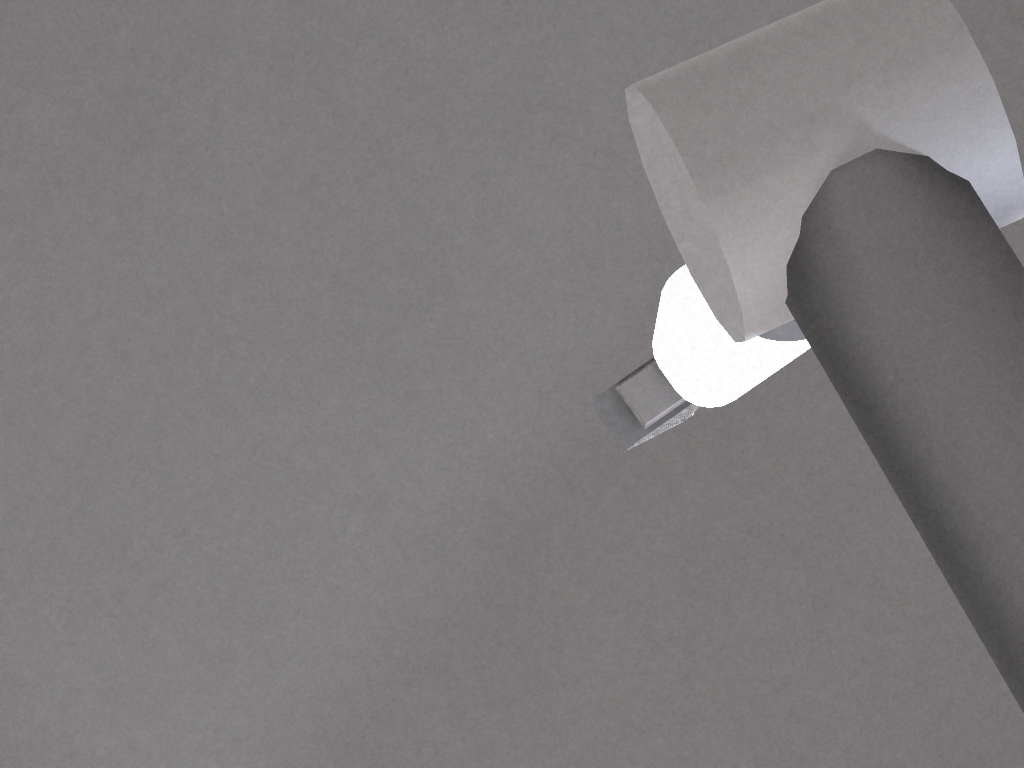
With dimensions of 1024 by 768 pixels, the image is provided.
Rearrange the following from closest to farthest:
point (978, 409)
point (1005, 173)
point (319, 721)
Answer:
point (978, 409) < point (1005, 173) < point (319, 721)

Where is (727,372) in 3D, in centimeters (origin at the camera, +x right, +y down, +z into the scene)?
(5.5, -0.3, 89.2)

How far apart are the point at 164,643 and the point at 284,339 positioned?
0.18m

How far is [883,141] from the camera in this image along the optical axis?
2.450 ft

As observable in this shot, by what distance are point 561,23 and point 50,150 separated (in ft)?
0.98

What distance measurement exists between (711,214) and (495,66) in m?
1.25

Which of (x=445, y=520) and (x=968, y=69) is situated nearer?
(x=968, y=69)

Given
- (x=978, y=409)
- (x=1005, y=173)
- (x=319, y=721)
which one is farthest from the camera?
(x=319, y=721)

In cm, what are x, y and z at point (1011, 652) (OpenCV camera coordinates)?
(9.9, 5.3, 69.8)

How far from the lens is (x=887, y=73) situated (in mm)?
749

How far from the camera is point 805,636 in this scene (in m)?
1.92

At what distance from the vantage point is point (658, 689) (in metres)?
1.91

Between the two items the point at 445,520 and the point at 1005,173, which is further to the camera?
the point at 445,520

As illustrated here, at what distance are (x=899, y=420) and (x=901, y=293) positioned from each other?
0.03m

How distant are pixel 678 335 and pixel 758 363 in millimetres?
26

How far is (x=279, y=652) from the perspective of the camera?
6.294ft

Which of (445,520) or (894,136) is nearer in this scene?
(894,136)

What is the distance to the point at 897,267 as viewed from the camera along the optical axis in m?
0.73

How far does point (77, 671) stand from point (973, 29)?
0.62 m

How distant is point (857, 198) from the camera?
741 mm

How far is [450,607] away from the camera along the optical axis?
6.309 ft

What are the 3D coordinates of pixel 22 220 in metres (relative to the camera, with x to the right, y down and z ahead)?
(-0.275, -0.092, 1.971)

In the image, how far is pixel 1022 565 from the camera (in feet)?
2.28
